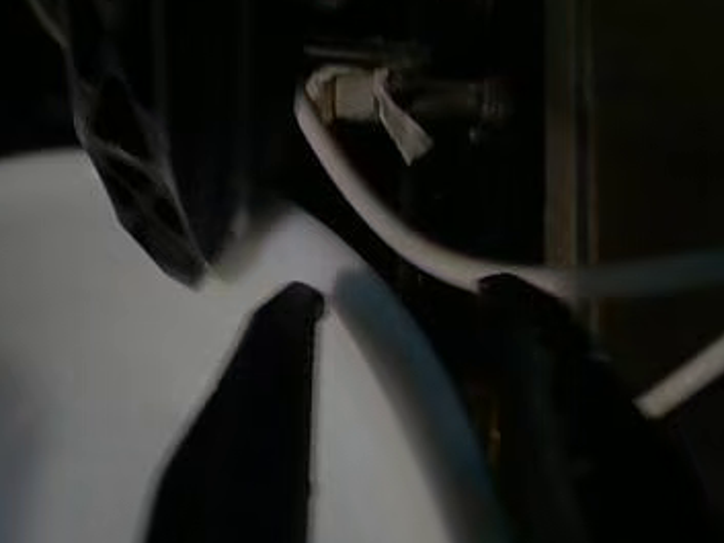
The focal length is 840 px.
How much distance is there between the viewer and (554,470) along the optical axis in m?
0.076

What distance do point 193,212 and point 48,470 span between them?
0.072 meters

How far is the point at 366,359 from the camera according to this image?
105mm

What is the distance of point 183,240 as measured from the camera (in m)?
0.121

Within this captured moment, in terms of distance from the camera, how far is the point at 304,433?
0.265 feet

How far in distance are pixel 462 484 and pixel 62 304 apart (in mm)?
93

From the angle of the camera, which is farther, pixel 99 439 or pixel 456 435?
pixel 99 439

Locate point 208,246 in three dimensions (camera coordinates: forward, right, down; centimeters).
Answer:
(12.1, -2.2, -0.4)

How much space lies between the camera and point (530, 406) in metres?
0.080

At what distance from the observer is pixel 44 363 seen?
0.522 ft

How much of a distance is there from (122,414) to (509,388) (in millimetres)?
90

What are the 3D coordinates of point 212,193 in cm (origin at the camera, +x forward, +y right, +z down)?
(11.3, -2.0, -1.1)

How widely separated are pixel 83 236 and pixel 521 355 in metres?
0.092

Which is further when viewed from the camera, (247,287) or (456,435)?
(247,287)

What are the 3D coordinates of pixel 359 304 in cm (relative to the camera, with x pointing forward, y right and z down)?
(10.9, 0.0, 0.4)

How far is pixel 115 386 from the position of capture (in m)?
0.152

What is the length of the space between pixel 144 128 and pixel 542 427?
0.063 m

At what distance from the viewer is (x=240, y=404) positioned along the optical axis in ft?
0.263

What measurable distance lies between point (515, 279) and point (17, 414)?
0.361 ft

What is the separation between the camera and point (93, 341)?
153 millimetres
